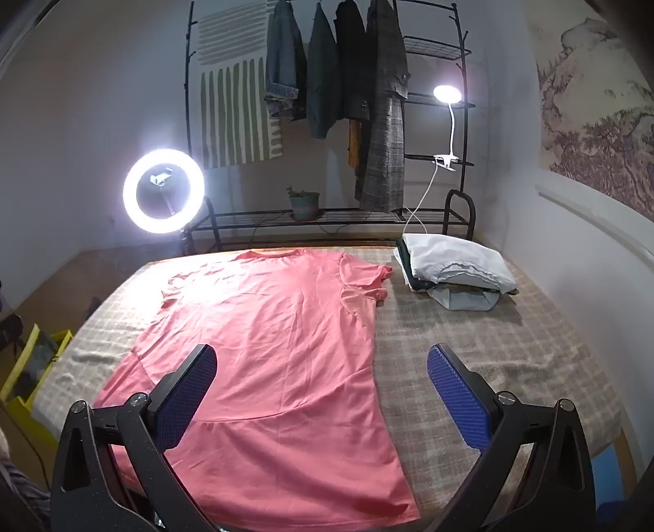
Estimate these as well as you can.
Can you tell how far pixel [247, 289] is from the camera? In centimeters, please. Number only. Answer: 52
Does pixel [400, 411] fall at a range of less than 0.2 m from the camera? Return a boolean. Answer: False
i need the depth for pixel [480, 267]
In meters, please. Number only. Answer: 0.45
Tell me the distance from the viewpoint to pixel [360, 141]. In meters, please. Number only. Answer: 0.96
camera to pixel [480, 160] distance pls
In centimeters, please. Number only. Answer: 132
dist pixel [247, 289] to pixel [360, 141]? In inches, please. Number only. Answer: 32
